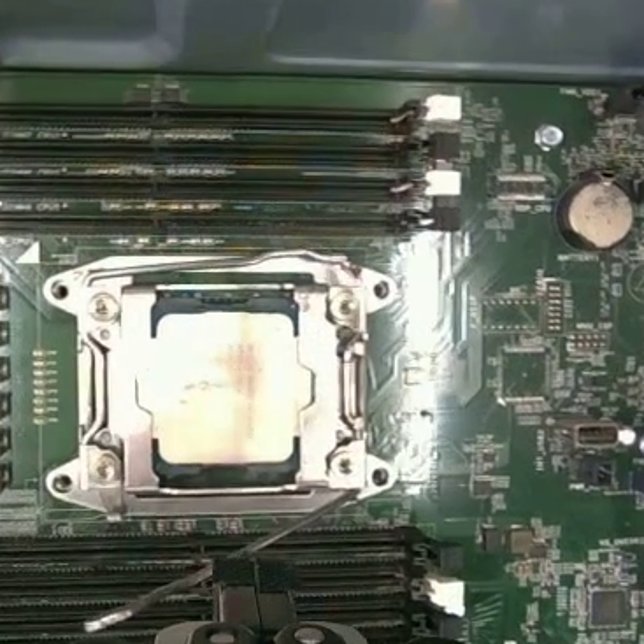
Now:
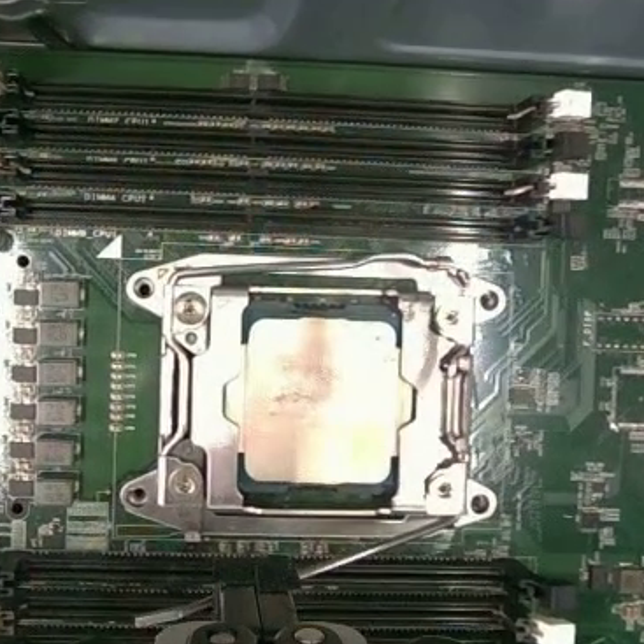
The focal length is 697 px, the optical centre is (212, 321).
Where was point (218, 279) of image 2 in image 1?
[129, 279]
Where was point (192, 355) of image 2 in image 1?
[106, 350]
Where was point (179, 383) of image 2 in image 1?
[96, 376]
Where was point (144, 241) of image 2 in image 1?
[60, 246]
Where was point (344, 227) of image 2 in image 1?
[244, 227]
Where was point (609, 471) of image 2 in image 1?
[498, 442]
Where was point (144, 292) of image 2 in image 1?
[61, 293]
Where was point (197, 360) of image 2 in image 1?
[111, 355]
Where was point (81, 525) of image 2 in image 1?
[12, 512]
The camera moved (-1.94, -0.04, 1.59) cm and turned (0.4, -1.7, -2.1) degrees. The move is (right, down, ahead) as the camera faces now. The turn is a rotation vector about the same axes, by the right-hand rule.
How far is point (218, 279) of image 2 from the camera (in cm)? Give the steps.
Same point in image 1: (129, 279)
Lens distortion: small
Corrected for the turn = (129, 279) rotated by (-0.4, 1.7, 2.1) degrees = (151, 281)
Shift in x = 151 - 218 = -67 px
Pixels from centre = 151 - 212 = -61 px
Depth = (focal length * move right - pixels from centre * move ahead) / shift = (697 * (-1.94) - (-61) * 1.59) / (-67) = (-1352.18 - (-96.99)) / (-67) = -1255.19 / (-67) = 18.7 cm
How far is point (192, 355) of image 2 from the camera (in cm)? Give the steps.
Same point in image 1: (106, 350)
Lens distortion: small
Corrected for the turn = (106, 350) rotated by (-0.4, 1.7, 2.1) degrees = (126, 351)
Shift in x = 126 - 192 = -66 px
Pixels from centre = 126 - 212 = -86 px
Depth = (focal length * move right - pixels from centre * move ahead) / shift = (697 * (-1.94) - (-86) * 1.59) / (-66) = (-1352.18 - (-136.74)) / (-66) = -1215.44 / (-66) = 18.4 cm
